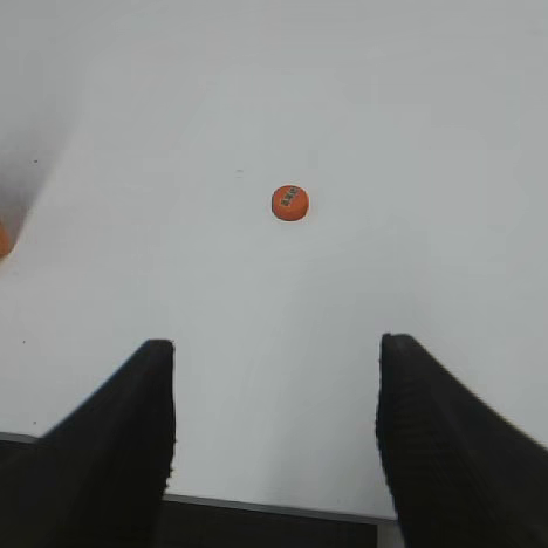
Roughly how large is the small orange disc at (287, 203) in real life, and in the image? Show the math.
Real size ~ 2.8 cm
Edges: (272, 203), (308, 203)
Size in the image = 308 - 272 = 36 px
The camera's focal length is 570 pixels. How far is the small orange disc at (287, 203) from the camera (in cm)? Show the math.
Depth = focal length * real size / size in the image = 570 * 2.8 / 36 = 44.3 cm
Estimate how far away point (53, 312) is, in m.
0.392
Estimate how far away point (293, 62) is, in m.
0.547
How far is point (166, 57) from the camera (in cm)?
55.4
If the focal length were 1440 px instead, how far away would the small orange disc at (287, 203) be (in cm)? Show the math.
Depth = focal length * real size / size in the image = 1440 * 2.8 / 36 = 112.0 cm
